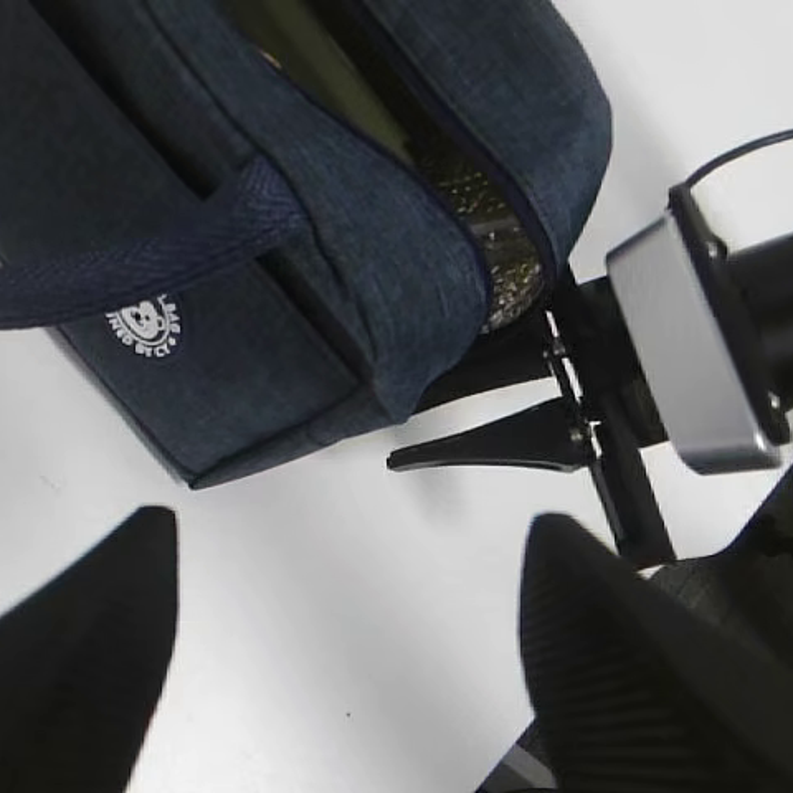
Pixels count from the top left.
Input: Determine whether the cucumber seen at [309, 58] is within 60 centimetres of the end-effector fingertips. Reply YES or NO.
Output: YES.
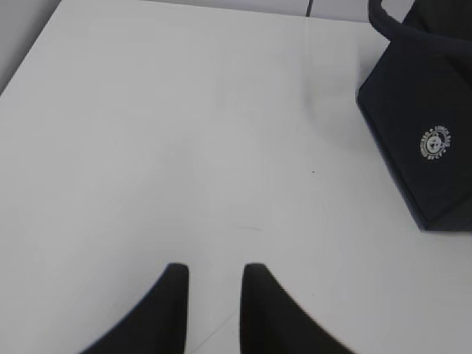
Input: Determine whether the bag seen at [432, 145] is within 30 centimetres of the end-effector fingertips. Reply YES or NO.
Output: NO.
